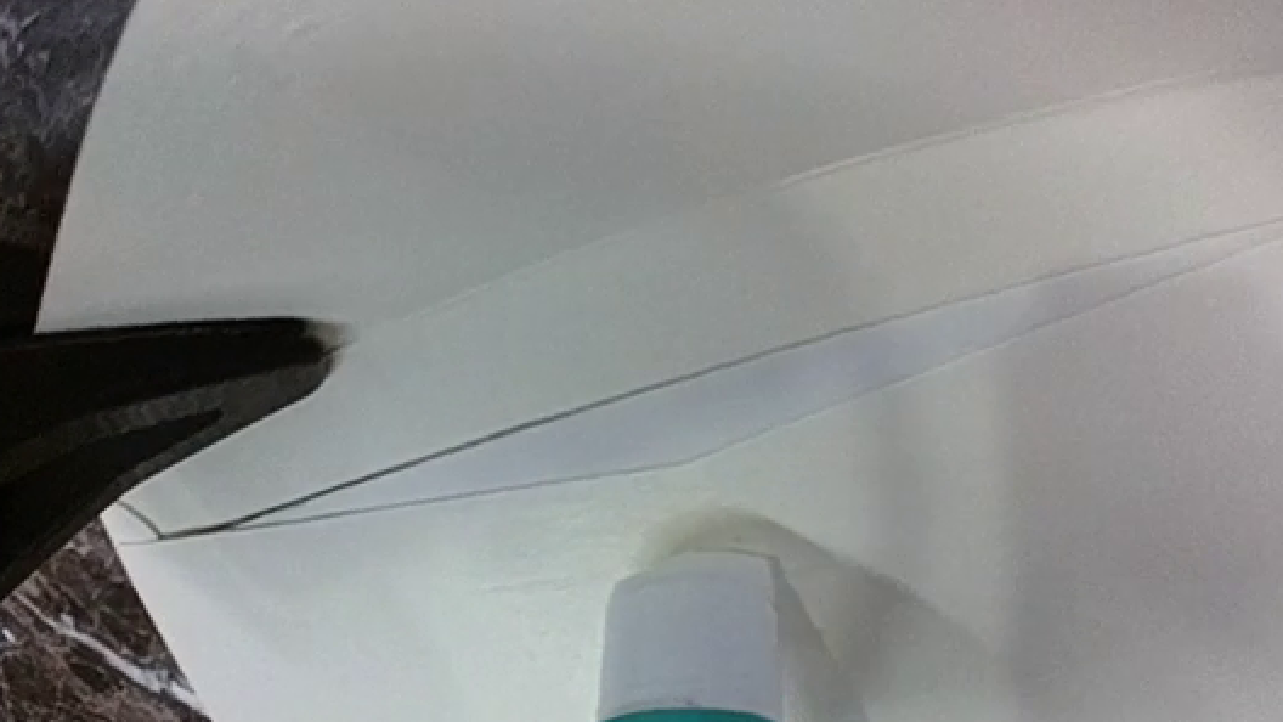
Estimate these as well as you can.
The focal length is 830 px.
> gripper aperture needed for the small white cap? (Unit: cm)
1.9
